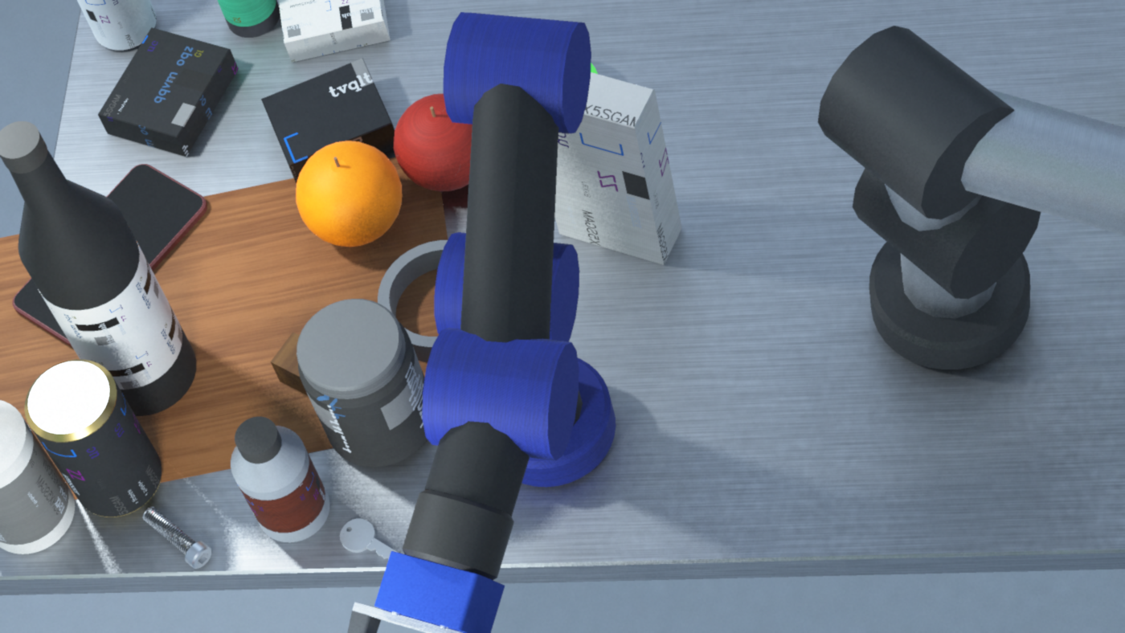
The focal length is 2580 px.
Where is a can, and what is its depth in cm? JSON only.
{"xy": [93, 438], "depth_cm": 178.0}
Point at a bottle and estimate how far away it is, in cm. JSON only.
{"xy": [96, 278], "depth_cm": 176.6}
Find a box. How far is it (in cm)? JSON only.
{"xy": [618, 174], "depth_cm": 183.4}
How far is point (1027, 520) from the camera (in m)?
1.766
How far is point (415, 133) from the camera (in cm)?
193.5
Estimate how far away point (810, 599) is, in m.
2.771
